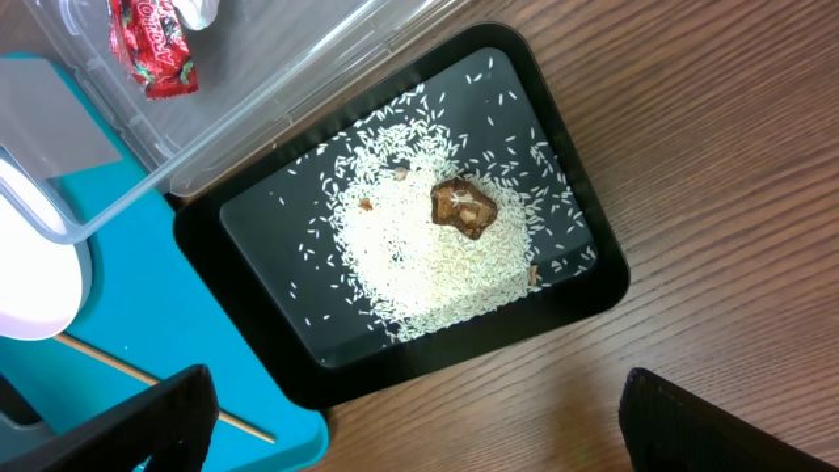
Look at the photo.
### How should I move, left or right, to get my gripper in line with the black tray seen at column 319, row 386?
left

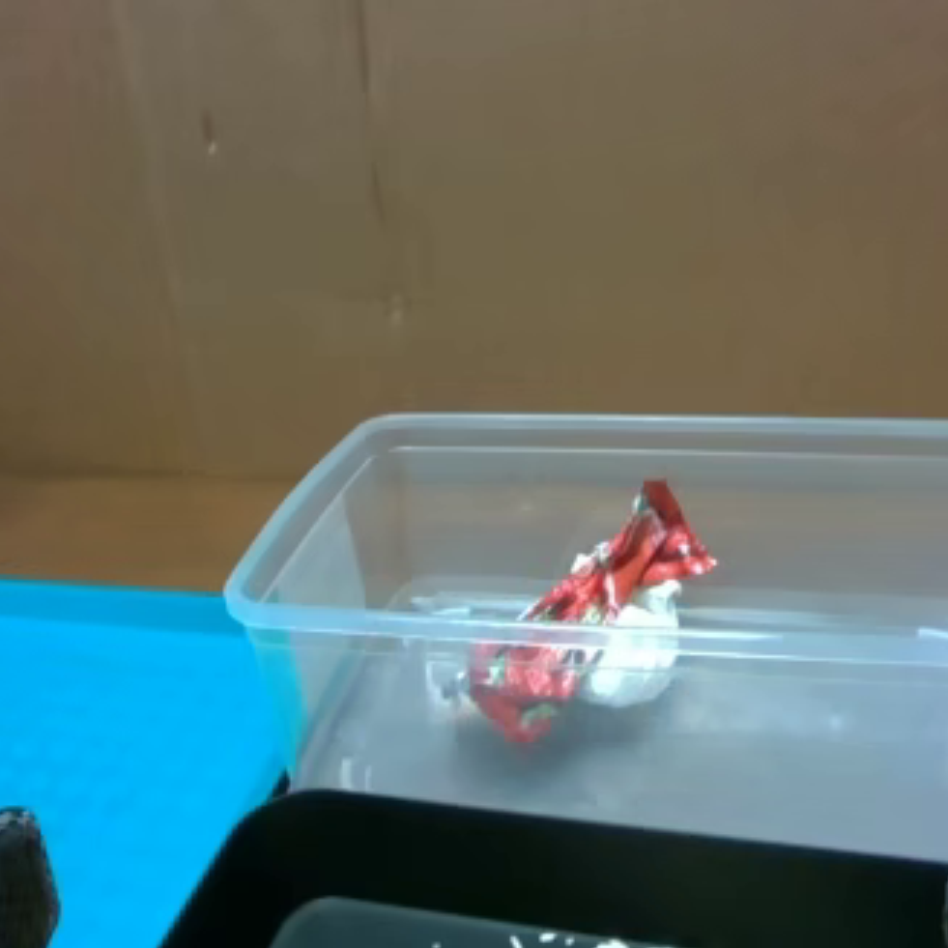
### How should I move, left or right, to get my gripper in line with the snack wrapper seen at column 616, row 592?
right

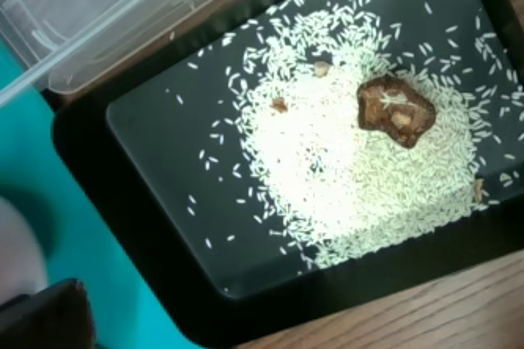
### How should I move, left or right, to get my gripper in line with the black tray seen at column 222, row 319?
left

